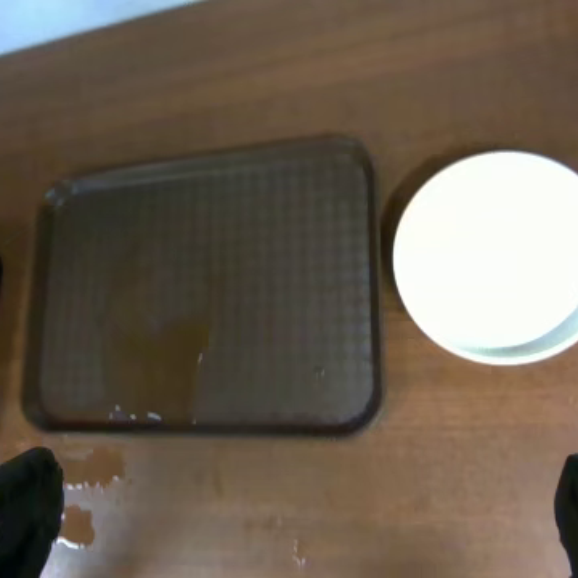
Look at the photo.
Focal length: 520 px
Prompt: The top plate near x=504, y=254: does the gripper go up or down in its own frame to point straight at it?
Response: Down.

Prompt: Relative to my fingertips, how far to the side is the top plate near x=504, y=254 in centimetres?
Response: Right: 17.8 cm.

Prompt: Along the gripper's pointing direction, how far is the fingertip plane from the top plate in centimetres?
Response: Approx. 37.3 cm.

